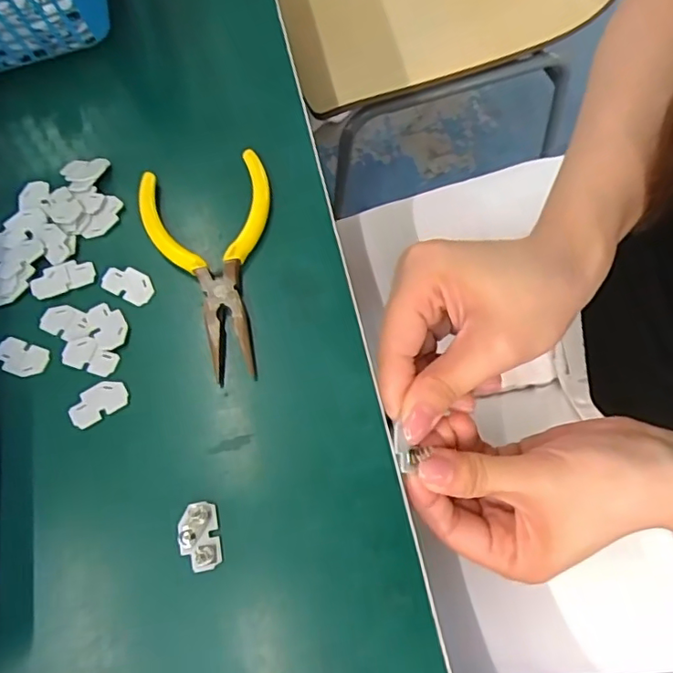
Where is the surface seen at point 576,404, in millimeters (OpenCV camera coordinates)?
(165, 47, 383)

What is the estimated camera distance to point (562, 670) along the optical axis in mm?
392

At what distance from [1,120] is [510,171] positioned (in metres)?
0.39

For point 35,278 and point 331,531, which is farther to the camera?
point 35,278

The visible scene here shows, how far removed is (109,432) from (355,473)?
11.3 centimetres

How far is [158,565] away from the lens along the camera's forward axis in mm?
228

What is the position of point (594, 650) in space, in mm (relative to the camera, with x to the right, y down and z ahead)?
(183, 223, 395)

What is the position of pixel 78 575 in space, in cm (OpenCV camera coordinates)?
(-10.7, 9.9, 23.0)

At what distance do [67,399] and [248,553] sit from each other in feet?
0.36

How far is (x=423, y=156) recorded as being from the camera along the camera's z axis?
122.5 cm

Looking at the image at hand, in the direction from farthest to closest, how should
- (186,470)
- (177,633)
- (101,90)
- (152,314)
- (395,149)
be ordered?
(395,149)
(101,90)
(152,314)
(186,470)
(177,633)

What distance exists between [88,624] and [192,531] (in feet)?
0.18

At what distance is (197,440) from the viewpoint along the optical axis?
9.76 inches

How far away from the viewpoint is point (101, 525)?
0.775 ft

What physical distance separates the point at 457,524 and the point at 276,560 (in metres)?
0.08

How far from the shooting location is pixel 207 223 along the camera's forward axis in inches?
11.42

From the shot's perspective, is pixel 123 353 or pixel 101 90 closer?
pixel 123 353

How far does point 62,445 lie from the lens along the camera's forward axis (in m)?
0.25

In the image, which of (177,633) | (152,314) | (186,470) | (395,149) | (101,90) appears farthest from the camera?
(395,149)

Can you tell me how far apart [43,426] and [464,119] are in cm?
120.2

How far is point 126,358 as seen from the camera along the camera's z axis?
0.26m

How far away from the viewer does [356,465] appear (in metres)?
0.24

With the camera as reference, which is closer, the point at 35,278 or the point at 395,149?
the point at 35,278
